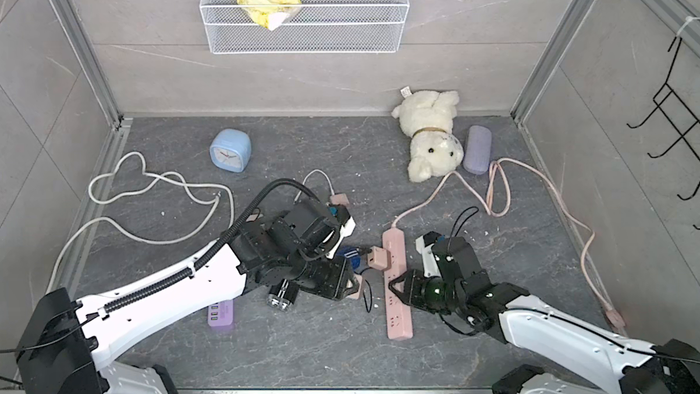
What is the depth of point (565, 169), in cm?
110.1
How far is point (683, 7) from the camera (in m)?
0.734
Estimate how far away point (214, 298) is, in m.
0.506
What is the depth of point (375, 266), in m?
0.891
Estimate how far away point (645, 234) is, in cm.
84.4
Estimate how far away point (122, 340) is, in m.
0.434
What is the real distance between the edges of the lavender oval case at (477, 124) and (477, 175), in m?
0.164
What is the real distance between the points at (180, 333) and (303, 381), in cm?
26.1
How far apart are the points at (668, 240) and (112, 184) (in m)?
1.206
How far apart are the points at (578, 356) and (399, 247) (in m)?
0.431
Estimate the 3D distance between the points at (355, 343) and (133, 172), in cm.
68.5
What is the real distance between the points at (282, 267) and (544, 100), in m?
1.006
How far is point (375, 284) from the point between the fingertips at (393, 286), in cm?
4.5
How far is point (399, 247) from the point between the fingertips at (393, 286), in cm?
8.5
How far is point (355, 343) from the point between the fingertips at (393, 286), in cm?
13.8
